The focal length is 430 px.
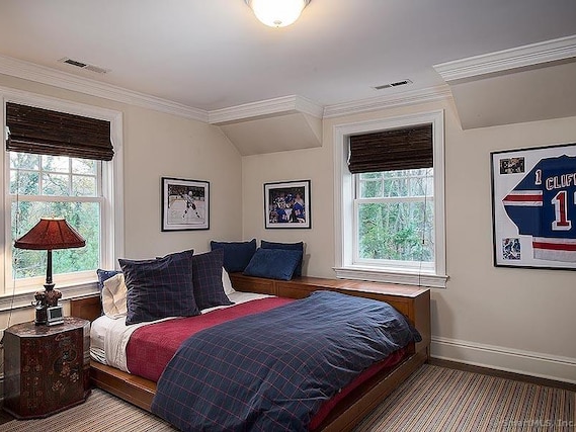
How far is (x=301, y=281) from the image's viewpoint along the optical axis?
169 inches

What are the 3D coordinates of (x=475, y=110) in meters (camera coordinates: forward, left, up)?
(3.56, -1.55, 0.87)

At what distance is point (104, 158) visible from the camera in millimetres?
3766

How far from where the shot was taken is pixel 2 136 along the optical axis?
3128mm

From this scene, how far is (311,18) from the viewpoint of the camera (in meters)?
2.50

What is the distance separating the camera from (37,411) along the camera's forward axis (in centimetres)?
282

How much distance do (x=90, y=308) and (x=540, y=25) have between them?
385cm

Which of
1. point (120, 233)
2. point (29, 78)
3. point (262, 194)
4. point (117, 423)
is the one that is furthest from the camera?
point (262, 194)

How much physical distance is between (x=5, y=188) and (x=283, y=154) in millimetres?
2740

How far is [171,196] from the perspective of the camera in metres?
4.35

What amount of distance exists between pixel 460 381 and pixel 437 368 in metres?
0.30

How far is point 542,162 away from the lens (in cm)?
346

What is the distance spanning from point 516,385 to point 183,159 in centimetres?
363

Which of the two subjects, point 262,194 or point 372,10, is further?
point 262,194

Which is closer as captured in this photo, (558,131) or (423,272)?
(558,131)

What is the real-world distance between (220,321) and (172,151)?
1962 mm

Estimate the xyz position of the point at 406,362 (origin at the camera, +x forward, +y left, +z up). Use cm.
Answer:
(337, -93, -115)

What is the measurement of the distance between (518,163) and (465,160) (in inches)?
16.7

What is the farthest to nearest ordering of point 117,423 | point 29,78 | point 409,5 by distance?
point 29,78
point 117,423
point 409,5

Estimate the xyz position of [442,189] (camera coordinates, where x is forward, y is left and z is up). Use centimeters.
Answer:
(390, -141, 24)

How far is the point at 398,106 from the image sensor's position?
412 centimetres

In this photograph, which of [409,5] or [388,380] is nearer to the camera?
[409,5]

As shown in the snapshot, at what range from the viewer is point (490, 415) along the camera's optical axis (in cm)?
285
